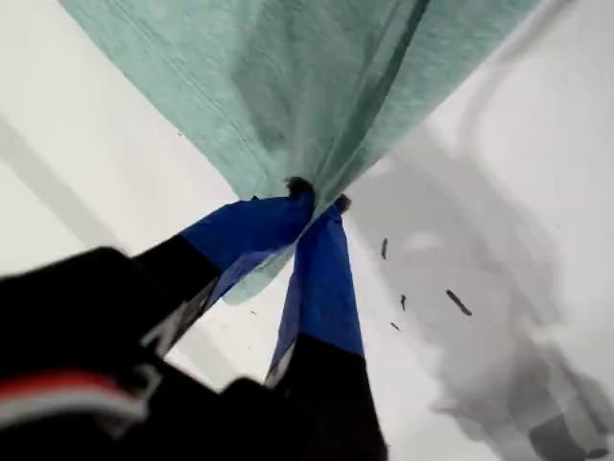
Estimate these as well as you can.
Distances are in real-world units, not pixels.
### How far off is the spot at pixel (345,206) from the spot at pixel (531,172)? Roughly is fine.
0.07 m

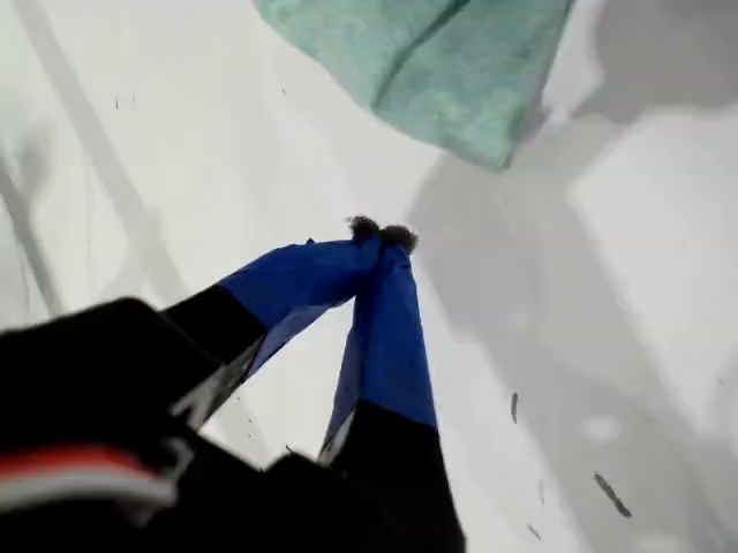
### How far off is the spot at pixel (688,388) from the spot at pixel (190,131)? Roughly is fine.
0.27 m

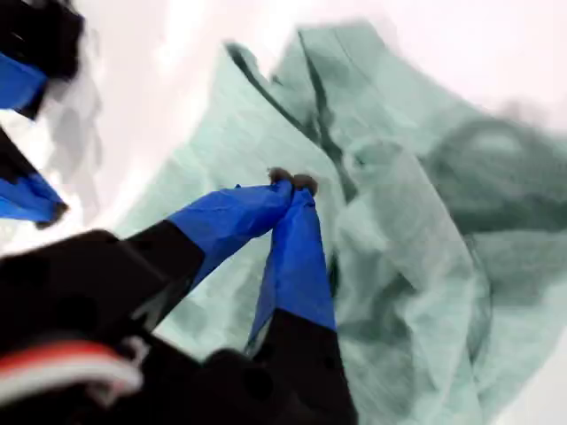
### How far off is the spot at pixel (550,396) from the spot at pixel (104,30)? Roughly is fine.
0.43 m

